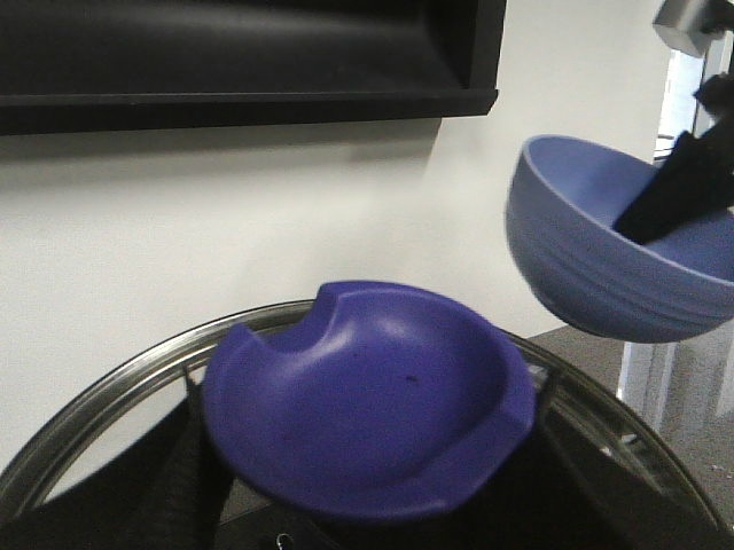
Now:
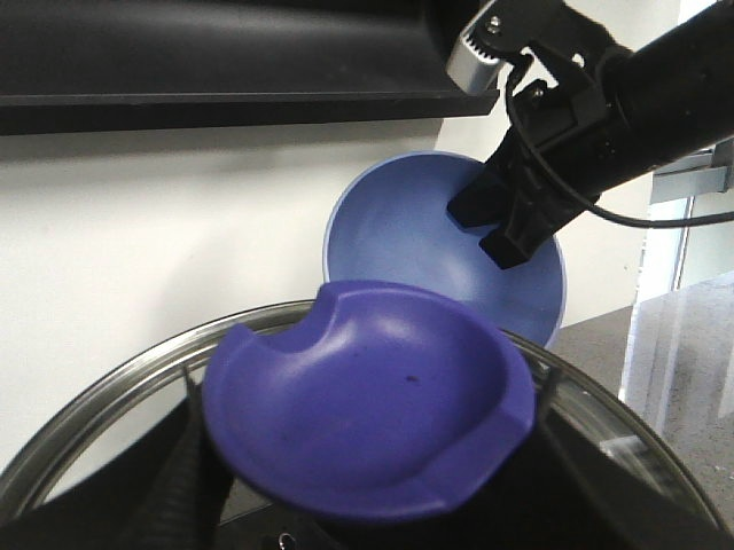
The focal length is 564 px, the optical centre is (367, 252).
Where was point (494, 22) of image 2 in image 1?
moved
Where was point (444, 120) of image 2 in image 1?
[442, 120]
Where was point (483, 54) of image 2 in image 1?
moved
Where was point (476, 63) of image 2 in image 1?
moved
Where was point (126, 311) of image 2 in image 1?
[124, 311]
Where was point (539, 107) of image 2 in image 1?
moved
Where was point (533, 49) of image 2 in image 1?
moved
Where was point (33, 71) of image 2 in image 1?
[31, 71]
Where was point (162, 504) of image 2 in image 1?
on the gripper
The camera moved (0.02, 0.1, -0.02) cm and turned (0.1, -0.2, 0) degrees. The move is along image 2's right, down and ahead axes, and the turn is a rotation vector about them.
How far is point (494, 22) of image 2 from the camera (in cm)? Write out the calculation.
Match in image 1: it moved, so can't triangulate
Estimated depth ≈ 25.7 cm
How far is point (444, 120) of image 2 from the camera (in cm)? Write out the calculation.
Match in image 1: (442, 120)
Lens distortion: small
Corrected for the turn = (442, 120) rotated by (-0.1, 0.2, 0) degrees = (444, 121)
Disparity in y = 121 - 120 = 1 px, too small to triangulate
Estimated depth ≈ 58.5 cm
